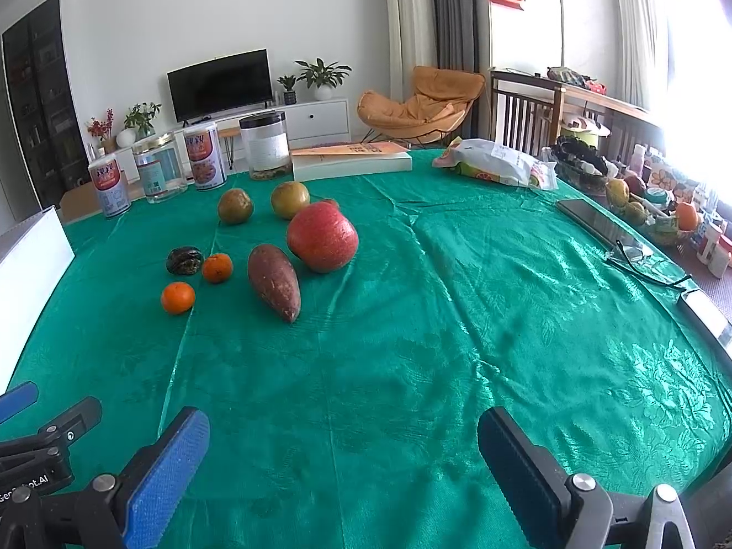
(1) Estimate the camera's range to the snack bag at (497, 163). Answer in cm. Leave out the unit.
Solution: 47.4
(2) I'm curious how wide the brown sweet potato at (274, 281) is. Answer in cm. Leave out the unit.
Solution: 3.8
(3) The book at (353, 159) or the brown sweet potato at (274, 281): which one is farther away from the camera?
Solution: book
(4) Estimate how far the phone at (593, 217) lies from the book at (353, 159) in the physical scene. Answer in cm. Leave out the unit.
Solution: 40.1
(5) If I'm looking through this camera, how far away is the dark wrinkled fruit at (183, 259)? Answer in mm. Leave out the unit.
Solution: 339
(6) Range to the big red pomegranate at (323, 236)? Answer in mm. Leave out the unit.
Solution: 294
